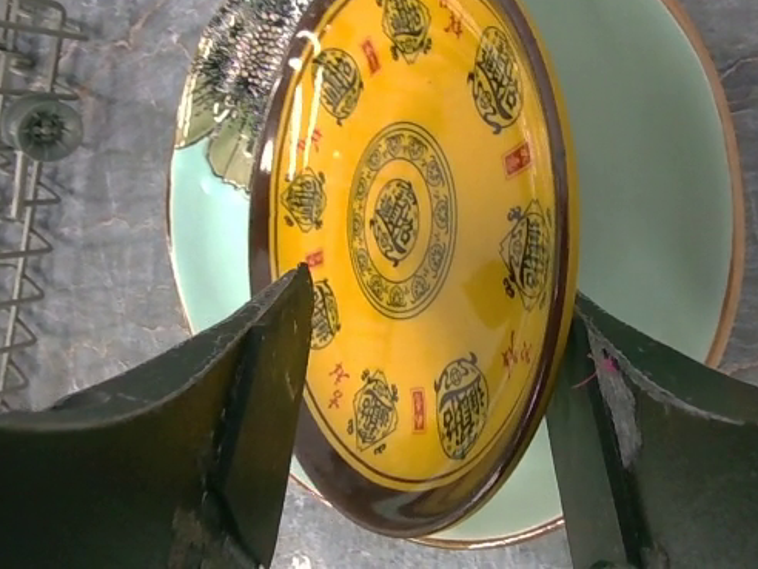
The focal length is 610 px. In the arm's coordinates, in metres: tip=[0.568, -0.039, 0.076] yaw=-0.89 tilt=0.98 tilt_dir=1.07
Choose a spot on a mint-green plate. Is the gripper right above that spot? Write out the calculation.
Mint-green plate: pixel (647, 168)
Where the gripper would land: (449, 277)
Offset right in the picture ~ 0.050 m
Offset up in the picture ~ 0.028 m
Picture right, in the arm's axes = (cos(yaw), sin(yaw)) = (cos(-0.89), sin(-0.89)) = (0.629, -0.777)
Picture up, in the arm's axes = (-sin(yaw), cos(yaw)) = (0.777, 0.629)
Move = offset right * picture right + offset up * picture up = 0.050 * (0.629, -0.777) + 0.028 * (0.777, 0.629) = (0.053, -0.021) m
New position = tip + move = (0.568, -0.039) + (0.053, -0.021) = (0.621, -0.060) m
Length of the move = sqrt(0.053**2 + (-0.021)**2) = 0.057 m
Lined up (within 0.02 m)? 0.057 >= 0.02, so no
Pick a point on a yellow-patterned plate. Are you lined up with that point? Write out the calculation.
Yellow-patterned plate: pixel (416, 215)
Where the gripper would land: (449, 277)
Offset right in the picture ~ -0.013 m
Offset up in the picture ~ 0.016 m
Picture right, in the arm's axes = (cos(yaw), sin(yaw)) = (cos(-0.89), sin(-0.89)) = (0.629, -0.777)
Picture up, in the arm's axes = (-sin(yaw), cos(yaw)) = (0.777, 0.629)
Move = offset right * picture right + offset up * picture up = -0.013 * (0.629, -0.777) + 0.016 * (0.777, 0.629) = (0.004, 0.020) m
New position = tip + move = (0.568, -0.039) + (0.004, 0.020) = (0.572, -0.019) m
Length of the move = sqrt(0.004**2 + 0.020**2) = 0.02040 m
Lined up (within 0.02 m)? 0.02040 >= 0.02, so no
